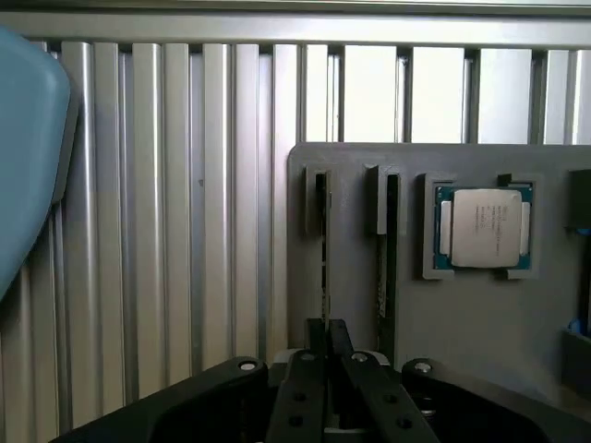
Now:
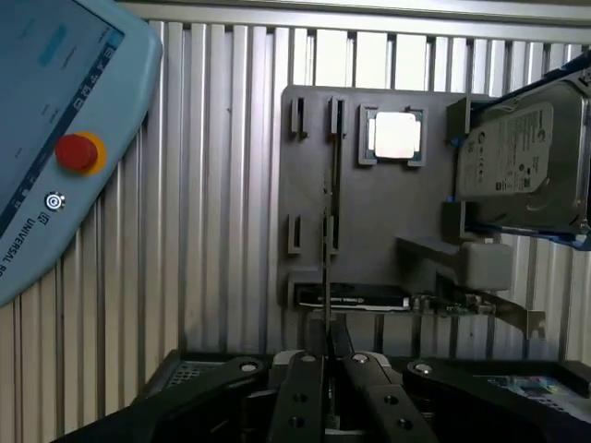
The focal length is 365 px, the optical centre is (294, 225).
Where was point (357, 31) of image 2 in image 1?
[414, 46]
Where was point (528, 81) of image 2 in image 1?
out of view
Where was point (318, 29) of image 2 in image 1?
[346, 45]
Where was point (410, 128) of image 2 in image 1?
[513, 216]
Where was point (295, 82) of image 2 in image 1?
[309, 135]
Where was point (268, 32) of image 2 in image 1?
[261, 53]
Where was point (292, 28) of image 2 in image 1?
[302, 44]
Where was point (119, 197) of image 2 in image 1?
[25, 331]
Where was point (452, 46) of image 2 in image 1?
[577, 64]
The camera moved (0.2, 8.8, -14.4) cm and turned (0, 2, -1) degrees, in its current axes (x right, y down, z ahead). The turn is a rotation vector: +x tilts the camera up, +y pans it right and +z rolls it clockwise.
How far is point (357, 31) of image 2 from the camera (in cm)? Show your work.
Same point in image 1: (414, 46)
Lens distortion: small
With the camera's turn undone = (414, 46) rotated by (0, -2, 1) degrees = (403, 50)
Shift in x = 403 − 357 = 46 px
Pixels from centre = 403 − 294 = 109 px
Depth = (focal length × move right − pixels from centre × move ahead) / shift = (365 × 0.2 − 109 × (-14.4)) / 46 = (73 − (-1569.6)) / 46 = 1642.6 / 46 = 35.7 cm
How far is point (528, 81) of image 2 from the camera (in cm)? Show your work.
Same point in image 1: out of view, so can't triangulate
Estimated depth ≈ 36.7 cm
